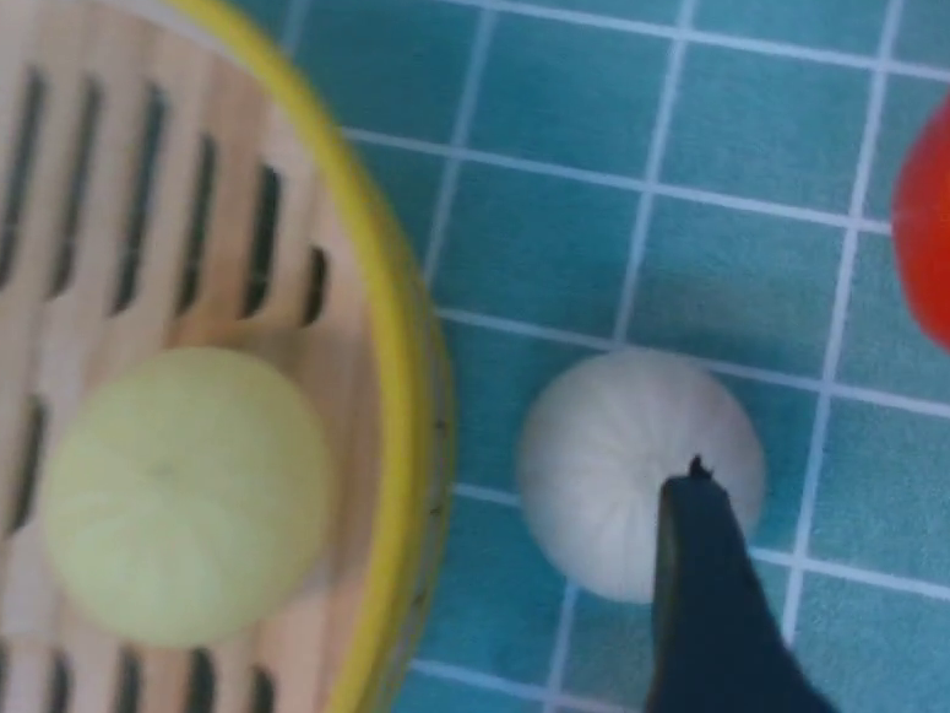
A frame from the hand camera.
- Compared with 3cm, is the yellow-green bun wider?
(1) Yes
(2) No
- (1)
- In which direction, left or right, would the yellow-green bun need to slide to be horizontally centred in this wrist-camera image?
(1) right
(2) left
- (1)
